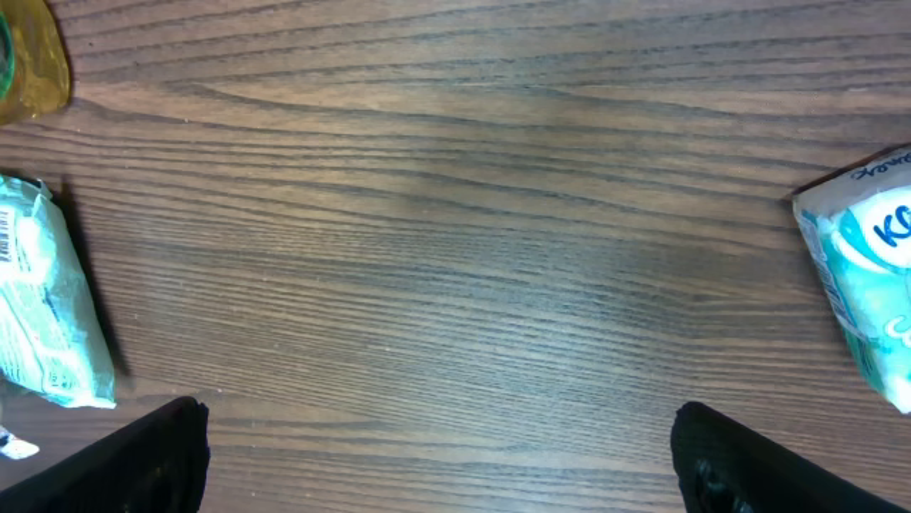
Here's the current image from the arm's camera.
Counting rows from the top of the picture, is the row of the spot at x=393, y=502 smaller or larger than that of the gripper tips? The row number is larger for the spot at x=393, y=502.
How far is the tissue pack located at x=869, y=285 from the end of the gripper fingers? My estimate: 12.9 cm.
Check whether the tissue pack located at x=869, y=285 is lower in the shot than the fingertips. No.
